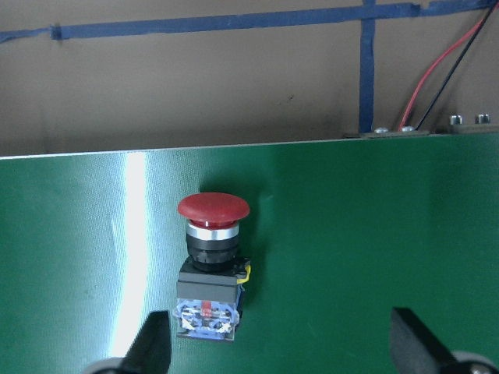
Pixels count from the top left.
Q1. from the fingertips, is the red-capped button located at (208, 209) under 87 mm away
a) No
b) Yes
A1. b)

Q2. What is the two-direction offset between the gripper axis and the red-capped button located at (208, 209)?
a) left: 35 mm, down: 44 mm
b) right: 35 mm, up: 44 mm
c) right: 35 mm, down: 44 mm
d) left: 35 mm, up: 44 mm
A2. d)

